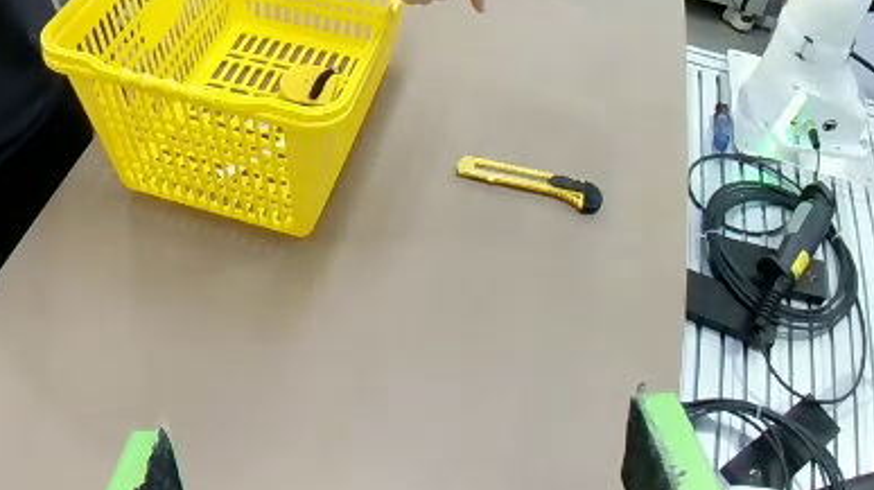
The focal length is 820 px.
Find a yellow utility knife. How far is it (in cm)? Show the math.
Position in the image: (570, 190)
Endpoints: (459, 160), (602, 202)
Size in the image = sqrt((602 - 459)^2 + (202 - 160)^2) = 149 px
True size ≈ 14.6 cm
Distance from the camera = focal length * true size / size in the image = 820 * 14.6 / 149 = 80.3 cm
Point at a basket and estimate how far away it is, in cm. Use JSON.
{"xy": [179, 39], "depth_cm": 81.1}
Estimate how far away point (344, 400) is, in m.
0.623
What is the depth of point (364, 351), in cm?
65.6
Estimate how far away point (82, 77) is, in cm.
61.3
